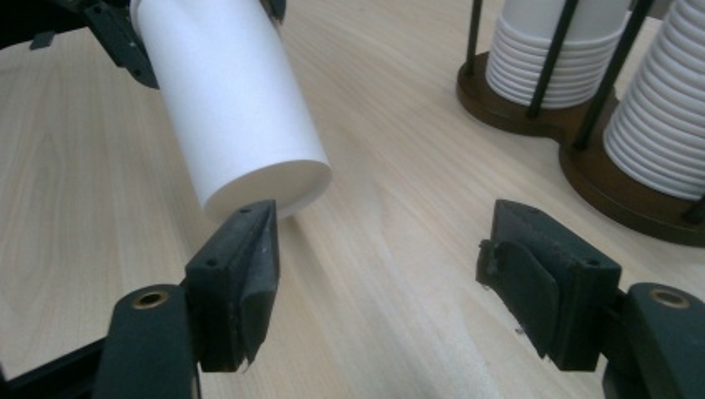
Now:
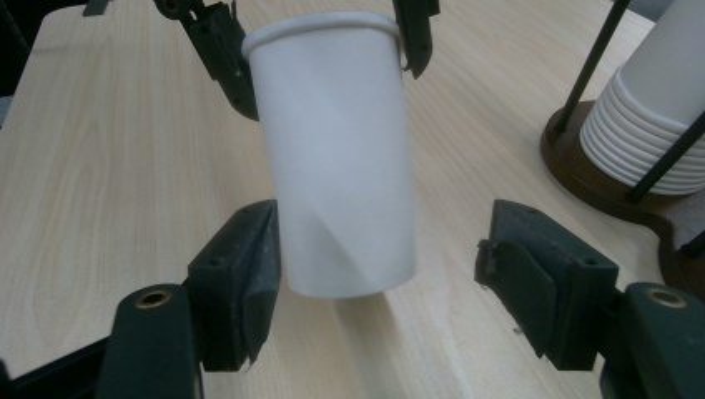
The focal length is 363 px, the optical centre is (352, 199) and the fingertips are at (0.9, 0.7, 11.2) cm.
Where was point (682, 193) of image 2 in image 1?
[569, 105]
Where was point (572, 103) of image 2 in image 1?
[472, 47]
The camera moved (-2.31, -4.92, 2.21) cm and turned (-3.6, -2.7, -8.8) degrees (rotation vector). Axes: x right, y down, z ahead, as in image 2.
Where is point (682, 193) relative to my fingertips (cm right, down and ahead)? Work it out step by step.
Same point in image 1: (569, 105)
Lens distortion: small
Corrected for the turn = (569, 105) rotated by (3.6, 2.7, 8.8) degrees = (611, 115)
Disparity in y = 115 - 193 = -78 px
Pixels from centre = 115 - 199 = -84 px
Depth = (focal length · move down - pixels from centre · move ahead) / disparity = (363 · (-4.92) - (-84) · 2.21) / (-78) = (-1785.96 - (-185.64)) / (-78) = -1600.32 / (-78) = 20.5 cm
Right of the camera ≈ 18.9 cm
Down from the camera ≈ -0.3 cm
From the fingertips = (right, down, depth) - fingertips = (18.9, -0.3, 20.5) - (0.9, 0.7, 11.2) = (18.0, -1.0, 9.3) cm
Between the fingers? no
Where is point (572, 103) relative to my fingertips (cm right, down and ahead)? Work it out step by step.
Same point in image 1: (472, 47)
Lens distortion: small
Corrected for the turn = (472, 47) rotated by (3.6, 2.7, 8.8) degrees = (520, 39)
Disparity in y = 39 - 103 = -64 px
Pixels from centre = 39 - 199 = -160 px
Depth = (focal length · move down - pixels from centre · move ahead) / disparity = (363 · (-4.92) - (-160) · 2.21) / (-64) = (-1785.96 - (-353.6)) / (-64) = -1432.36 / (-64) = 22.4 cm
Right of the camera ≈ 13.7 cm
Down from the camera ≈ -6.0 cm
From the fingertips = (right, down, depth) - fingertips = (13.7, -6.0, 22.4) - (0.9, 0.7, 11.2) = (12.8, -6.7, 11.2) cm
Between the fingers? no
